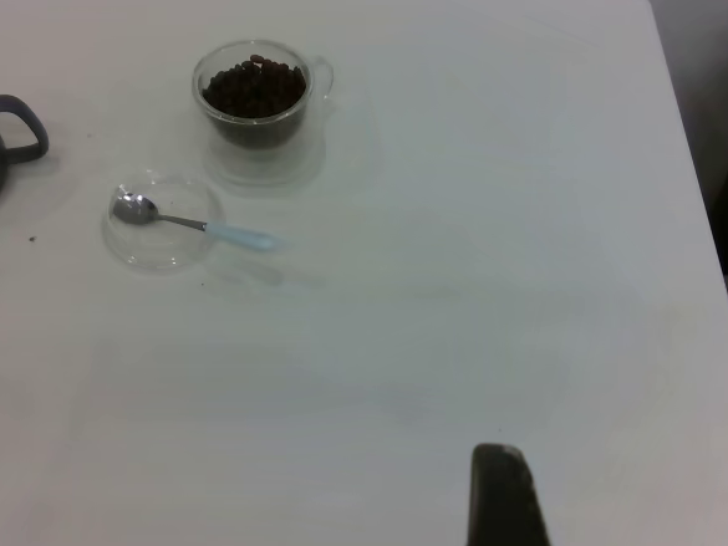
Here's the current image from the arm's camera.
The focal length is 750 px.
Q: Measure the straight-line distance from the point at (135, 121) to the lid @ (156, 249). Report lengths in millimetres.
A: 133 mm.
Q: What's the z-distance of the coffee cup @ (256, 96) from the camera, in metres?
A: 0.571 m.
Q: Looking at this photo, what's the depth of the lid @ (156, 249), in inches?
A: 21.9 in.
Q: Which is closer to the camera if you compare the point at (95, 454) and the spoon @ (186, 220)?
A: The point at (95, 454).
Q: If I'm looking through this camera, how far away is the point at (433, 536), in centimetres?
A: 44.6 cm.
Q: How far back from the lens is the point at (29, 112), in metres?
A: 0.553 m.
